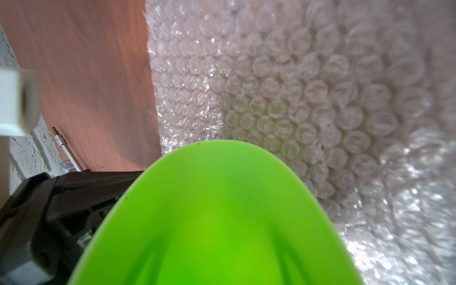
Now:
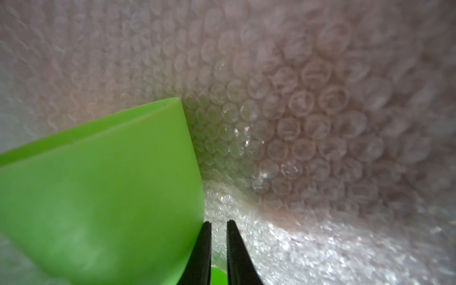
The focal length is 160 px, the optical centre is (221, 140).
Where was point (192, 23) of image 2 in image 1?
moved
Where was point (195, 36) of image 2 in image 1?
moved
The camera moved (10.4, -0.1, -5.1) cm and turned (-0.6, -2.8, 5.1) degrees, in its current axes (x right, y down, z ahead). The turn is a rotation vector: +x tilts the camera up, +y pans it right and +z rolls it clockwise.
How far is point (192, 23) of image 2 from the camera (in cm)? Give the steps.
Same point in image 1: it moved, so can't triangulate
Estimated depth ≈ 7.2 cm
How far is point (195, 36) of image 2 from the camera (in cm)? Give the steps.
Same point in image 1: it moved, so can't triangulate
Estimated depth ≈ 7.3 cm
